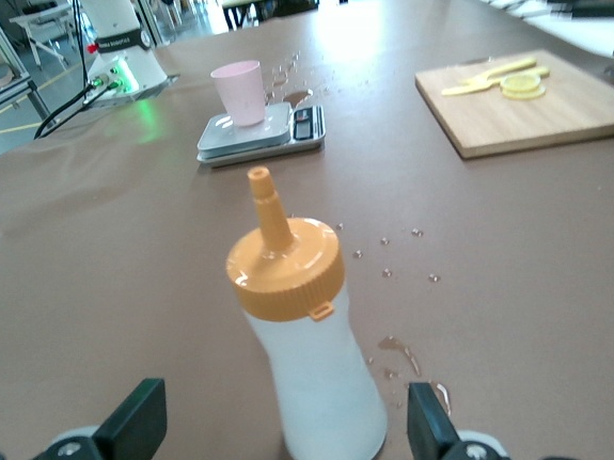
- How far into the scene is the point at x=287, y=320, counting from the camera, in centimeters? Leave out the unit.
= 17.5
- Tell me the distance from the viewpoint to the point at x=226, y=444. Report lengths in centimeters. Leave out the unit.
= 28.4
- What's the additional depth of the point at x=176, y=354 compared with the point at x=305, y=284, in centimeters? Leave out the unit.
= 19.3
- What distance is the point at x=360, y=254 from the camera at, in centimeters? Leave out the unit.
= 42.1
- Estimate, in the real 3D scene, the distance from the point at x=360, y=254 to the point at x=287, y=320. Report lengths in centimeters. Leave out the unit.
= 25.4
- How far is the point at x=371, y=108 from me, looking through this camera, in centimeters? Leave out the unit.
= 73.1
- How far is it from the point at x=226, y=444 over to the point at x=130, y=378, in centimeters? Leave out the unit.
= 11.6
